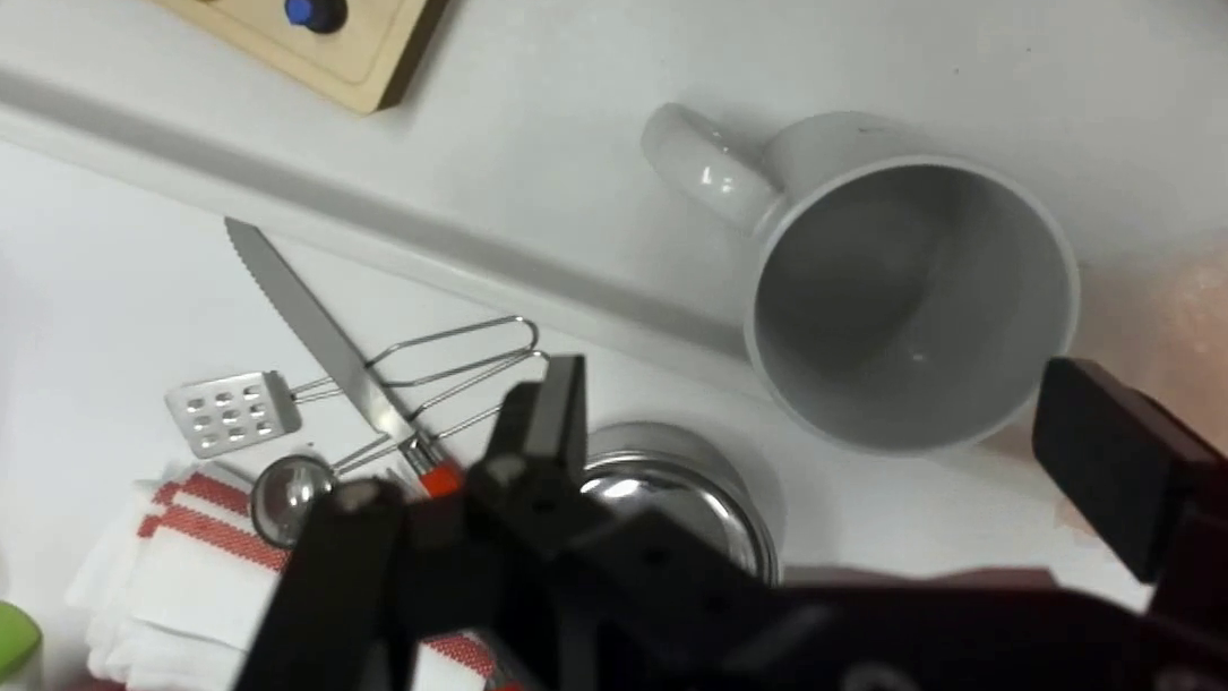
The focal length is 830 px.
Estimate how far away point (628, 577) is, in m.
0.089
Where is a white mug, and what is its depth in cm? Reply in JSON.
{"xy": [909, 321], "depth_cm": 29.0}
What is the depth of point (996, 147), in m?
0.289
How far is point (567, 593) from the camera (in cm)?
9.7
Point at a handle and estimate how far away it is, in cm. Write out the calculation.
Position in the image: (698, 165)
Edge pixels: (686, 193), (731, 147)
Size in pixels = √((731 - 686)² + (193 - 147)²) = 64 px
Real size ≈ 1.7 cm
Distance from the camera = focal length · real size / size in pixels = 830 · 1.7 / 64 = 22.0 cm
